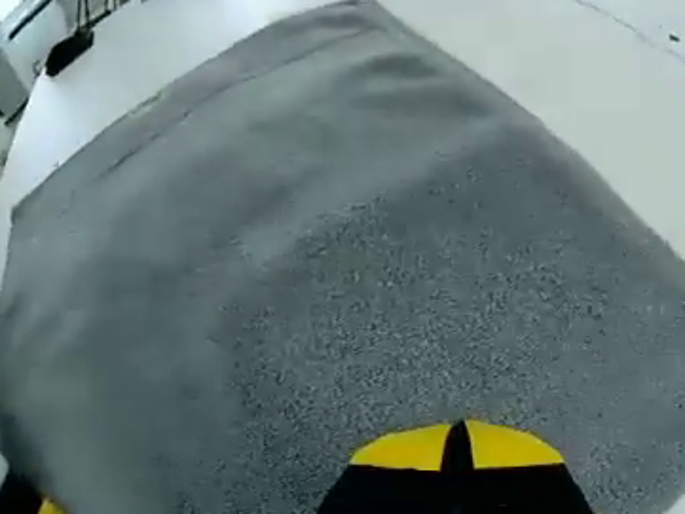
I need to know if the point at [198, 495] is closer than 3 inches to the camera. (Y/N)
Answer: N
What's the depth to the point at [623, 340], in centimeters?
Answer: 11 centimeters
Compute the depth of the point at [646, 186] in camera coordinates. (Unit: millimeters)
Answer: 140 millimeters
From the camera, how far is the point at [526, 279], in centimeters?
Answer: 13 centimeters
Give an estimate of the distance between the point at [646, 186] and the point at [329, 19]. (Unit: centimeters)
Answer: 25 centimeters
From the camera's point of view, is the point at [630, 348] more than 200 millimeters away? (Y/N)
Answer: N
